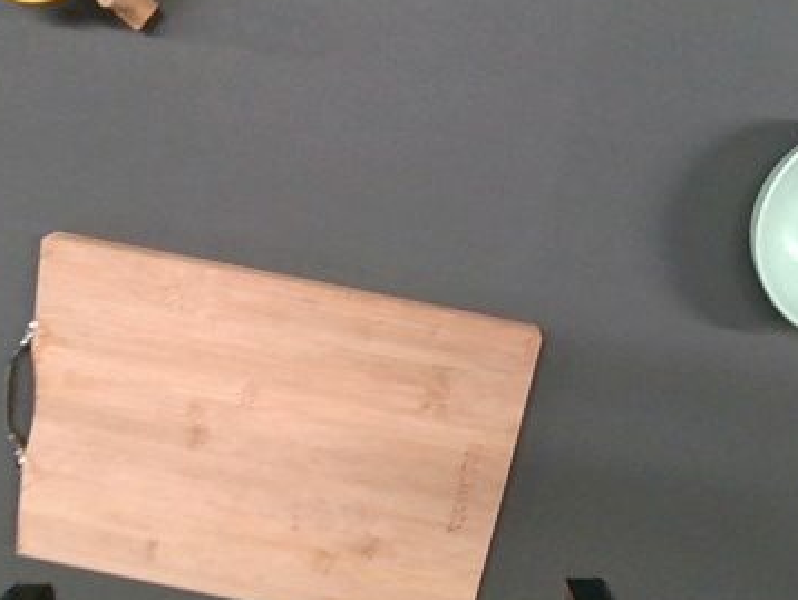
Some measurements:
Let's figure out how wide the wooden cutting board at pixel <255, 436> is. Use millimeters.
Around 326 mm.

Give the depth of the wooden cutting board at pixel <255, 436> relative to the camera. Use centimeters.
Around 59.0 cm.

